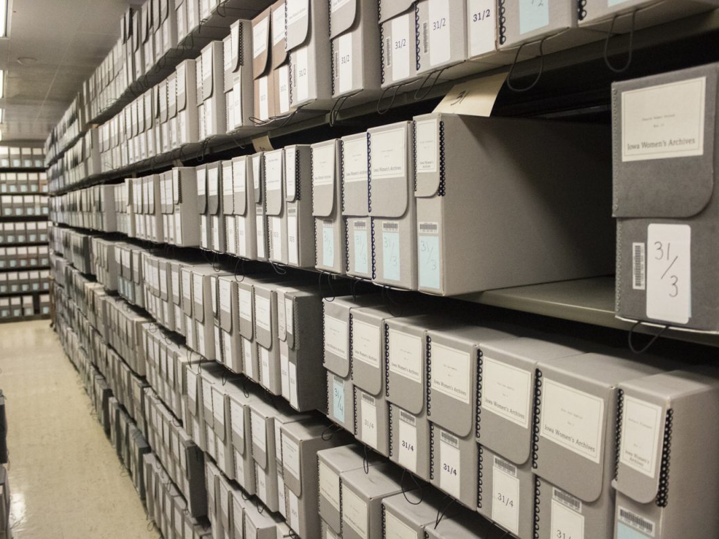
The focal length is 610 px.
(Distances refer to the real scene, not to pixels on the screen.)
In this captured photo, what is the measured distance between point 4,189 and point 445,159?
30.7 feet

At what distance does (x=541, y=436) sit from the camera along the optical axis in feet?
2.86

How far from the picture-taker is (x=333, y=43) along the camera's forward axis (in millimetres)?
1306

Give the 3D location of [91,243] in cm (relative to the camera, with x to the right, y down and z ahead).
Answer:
(-205, -20, 466)

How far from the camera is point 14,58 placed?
183 inches

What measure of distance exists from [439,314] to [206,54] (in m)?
1.32

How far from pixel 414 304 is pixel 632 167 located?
722mm

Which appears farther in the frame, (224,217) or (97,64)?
(97,64)

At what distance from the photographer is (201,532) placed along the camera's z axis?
239 cm

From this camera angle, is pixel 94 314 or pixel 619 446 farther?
pixel 94 314

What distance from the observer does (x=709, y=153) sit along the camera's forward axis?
0.64 m

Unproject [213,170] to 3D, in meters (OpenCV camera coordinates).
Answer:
(-0.50, -0.34, 2.10)

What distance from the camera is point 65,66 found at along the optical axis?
4.95 metres

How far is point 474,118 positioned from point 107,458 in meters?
3.70

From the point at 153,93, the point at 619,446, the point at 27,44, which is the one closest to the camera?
the point at 619,446

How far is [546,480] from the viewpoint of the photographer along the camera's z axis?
34.3 inches

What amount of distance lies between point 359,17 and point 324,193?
1.24ft

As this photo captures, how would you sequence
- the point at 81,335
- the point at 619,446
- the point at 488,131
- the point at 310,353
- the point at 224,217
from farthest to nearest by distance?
the point at 81,335, the point at 224,217, the point at 310,353, the point at 488,131, the point at 619,446

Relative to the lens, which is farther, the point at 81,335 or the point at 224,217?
the point at 81,335

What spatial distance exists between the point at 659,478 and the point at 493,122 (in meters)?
0.61

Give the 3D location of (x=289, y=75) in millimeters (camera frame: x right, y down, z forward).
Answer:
(-170, -471, 1476)

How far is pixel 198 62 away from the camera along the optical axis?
2.16m

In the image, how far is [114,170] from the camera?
3.82m
